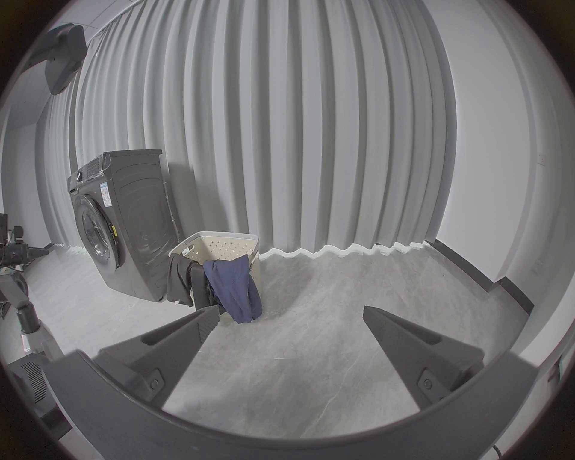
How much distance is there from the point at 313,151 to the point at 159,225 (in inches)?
40.53

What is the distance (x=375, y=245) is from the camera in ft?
4.04

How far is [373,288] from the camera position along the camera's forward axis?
0.83 meters

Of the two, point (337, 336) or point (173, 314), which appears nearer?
point (337, 336)

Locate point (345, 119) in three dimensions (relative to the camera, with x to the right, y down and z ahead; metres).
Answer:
(0.359, -0.699, 0.822)

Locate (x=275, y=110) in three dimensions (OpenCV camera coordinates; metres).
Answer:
(-0.077, -0.737, 0.813)

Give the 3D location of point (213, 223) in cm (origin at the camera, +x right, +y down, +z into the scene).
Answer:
(-55.1, -4.7, 109.7)

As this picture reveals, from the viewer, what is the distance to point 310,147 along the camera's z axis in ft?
2.96

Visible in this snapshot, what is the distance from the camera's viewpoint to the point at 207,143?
88.6 cm

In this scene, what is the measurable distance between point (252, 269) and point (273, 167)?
0.68 meters

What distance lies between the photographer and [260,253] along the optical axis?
1167 millimetres

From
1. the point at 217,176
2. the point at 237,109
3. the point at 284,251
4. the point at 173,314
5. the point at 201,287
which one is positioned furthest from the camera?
the point at 284,251

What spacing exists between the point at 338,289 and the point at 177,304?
923 millimetres

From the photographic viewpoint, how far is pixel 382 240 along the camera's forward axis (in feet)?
3.87

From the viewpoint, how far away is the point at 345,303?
74.5cm

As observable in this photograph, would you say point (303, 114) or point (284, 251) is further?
point (284, 251)

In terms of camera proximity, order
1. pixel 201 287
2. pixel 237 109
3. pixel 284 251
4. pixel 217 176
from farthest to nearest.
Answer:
pixel 284 251, pixel 217 176, pixel 237 109, pixel 201 287

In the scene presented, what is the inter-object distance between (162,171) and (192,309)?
0.83 metres

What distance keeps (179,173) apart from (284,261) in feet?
3.23

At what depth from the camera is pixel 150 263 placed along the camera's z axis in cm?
67.2

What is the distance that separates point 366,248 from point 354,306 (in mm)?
603

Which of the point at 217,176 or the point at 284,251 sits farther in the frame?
the point at 284,251

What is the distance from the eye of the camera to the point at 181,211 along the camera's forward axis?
102.0 centimetres
